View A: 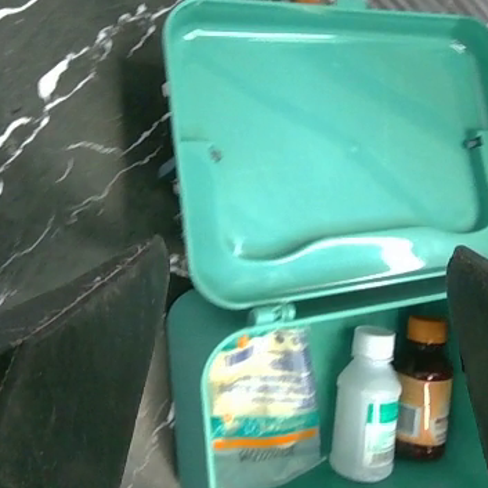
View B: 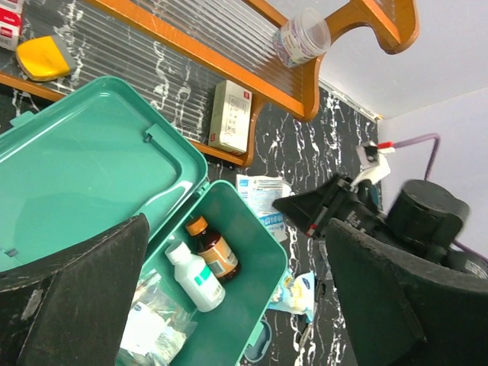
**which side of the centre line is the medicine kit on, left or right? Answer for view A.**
right

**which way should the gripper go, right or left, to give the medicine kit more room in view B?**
right

